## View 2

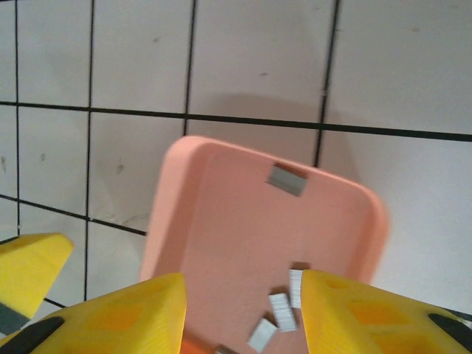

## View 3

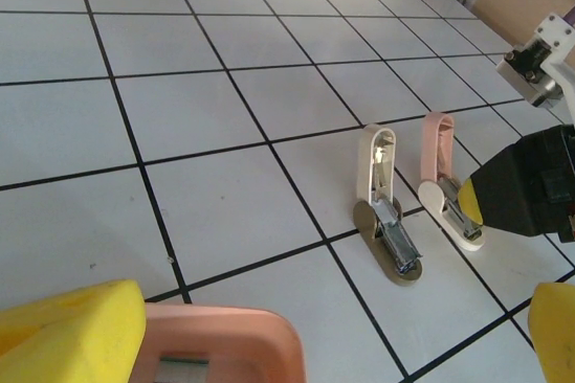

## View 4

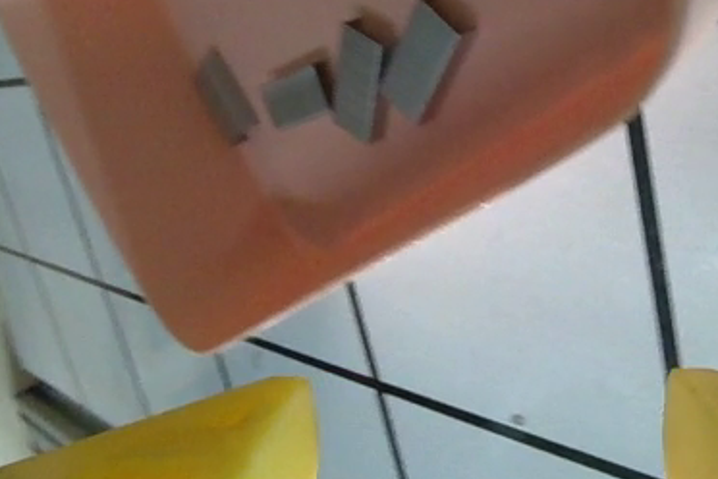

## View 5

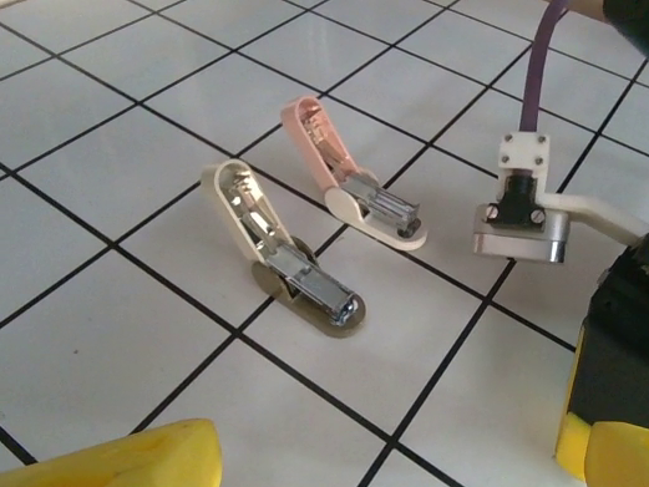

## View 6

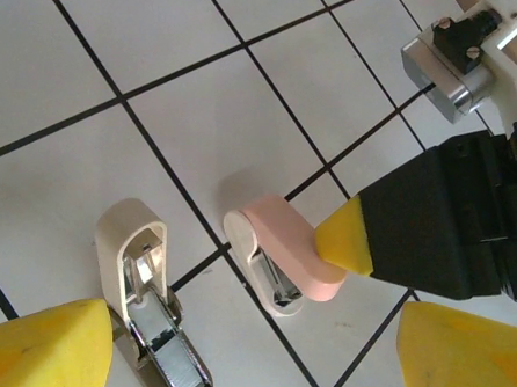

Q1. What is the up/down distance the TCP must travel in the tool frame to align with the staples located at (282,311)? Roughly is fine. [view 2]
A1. Moving 99 mm down aligns it.

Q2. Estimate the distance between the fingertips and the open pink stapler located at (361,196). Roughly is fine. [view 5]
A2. 222 mm.

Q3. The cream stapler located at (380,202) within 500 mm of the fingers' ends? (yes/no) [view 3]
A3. Yes

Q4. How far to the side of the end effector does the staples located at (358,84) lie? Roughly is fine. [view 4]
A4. Maybe 29 mm to the left.

